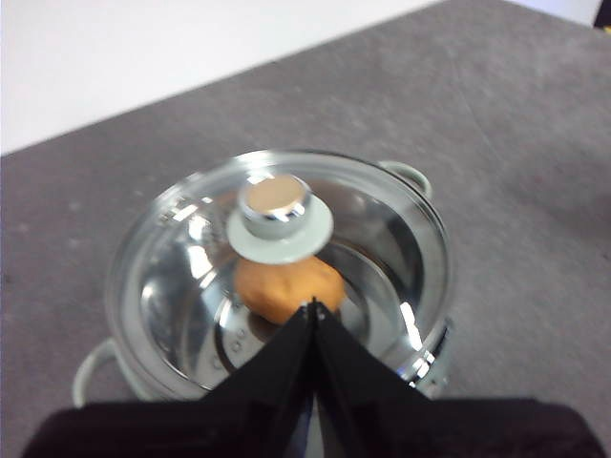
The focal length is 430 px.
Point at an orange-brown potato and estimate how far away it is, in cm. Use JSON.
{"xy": [272, 290], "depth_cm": 34.2}
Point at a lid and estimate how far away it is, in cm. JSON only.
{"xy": [181, 323], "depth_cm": 34.5}
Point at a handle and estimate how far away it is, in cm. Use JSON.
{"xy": [105, 352], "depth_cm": 29.6}
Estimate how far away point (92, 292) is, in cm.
48.2
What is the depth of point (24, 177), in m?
0.639
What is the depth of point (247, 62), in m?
0.811
